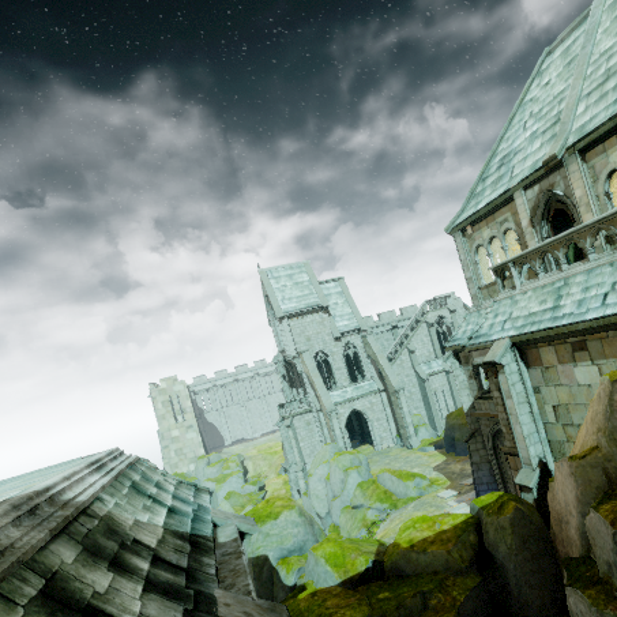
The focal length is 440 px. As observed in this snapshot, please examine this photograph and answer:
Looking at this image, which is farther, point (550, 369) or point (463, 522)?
point (550, 369)

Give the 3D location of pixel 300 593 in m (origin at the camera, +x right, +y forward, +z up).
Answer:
(-0.21, 11.29, -7.83)

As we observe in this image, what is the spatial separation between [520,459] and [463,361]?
7.55 metres

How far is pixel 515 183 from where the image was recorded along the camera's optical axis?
16949mm

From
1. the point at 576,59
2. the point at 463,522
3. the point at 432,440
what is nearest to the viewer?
the point at 463,522

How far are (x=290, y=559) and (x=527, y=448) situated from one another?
28.0 feet

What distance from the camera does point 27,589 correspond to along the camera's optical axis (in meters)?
2.84

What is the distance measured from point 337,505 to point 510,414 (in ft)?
71.4

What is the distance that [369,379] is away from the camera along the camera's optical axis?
1745 inches

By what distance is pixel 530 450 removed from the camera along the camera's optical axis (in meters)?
13.4

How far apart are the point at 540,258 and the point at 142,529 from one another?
13514 millimetres

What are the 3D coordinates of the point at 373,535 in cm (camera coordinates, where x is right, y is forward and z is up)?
(376, 2337, -1298)

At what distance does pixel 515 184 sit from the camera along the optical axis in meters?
17.0

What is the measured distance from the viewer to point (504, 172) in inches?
738

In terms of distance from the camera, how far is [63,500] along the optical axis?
4651mm

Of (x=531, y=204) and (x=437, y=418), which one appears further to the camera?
(x=437, y=418)

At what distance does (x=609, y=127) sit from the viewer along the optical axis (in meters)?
13.1

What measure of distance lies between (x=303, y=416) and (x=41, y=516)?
1562 inches

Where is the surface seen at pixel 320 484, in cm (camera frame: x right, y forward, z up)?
(113, 3568, -1498)

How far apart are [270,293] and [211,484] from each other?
94.5ft

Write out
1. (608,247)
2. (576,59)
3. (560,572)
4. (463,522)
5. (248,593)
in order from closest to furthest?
(248,593) → (560,572) → (463,522) → (608,247) → (576,59)

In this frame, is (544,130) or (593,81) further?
(544,130)

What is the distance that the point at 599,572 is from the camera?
742 centimetres
